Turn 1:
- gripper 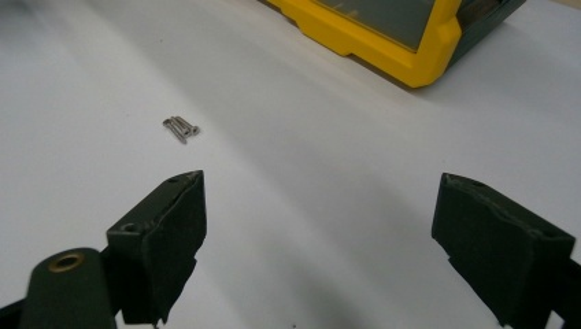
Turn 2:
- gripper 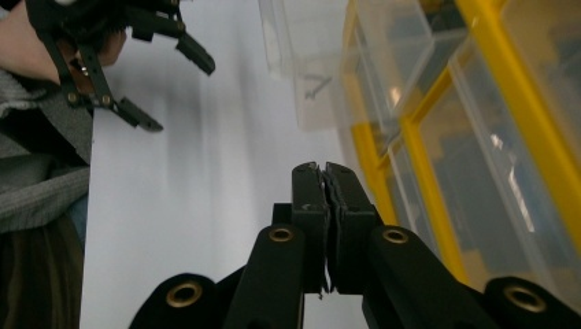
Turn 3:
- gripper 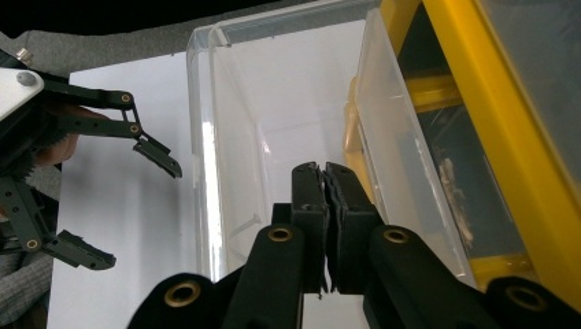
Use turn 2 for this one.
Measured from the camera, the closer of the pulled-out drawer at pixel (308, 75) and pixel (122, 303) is the pulled-out drawer at pixel (308, 75).
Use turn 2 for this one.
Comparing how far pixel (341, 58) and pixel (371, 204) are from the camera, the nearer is pixel (371, 204).
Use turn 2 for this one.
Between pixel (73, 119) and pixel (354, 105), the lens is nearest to pixel (354, 105).
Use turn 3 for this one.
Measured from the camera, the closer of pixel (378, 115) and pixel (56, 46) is pixel (378, 115).
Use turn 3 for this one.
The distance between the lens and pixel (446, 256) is 96 mm.
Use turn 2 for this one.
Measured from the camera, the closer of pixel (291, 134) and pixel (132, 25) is pixel (132, 25).
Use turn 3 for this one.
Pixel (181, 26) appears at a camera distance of 1204 mm.
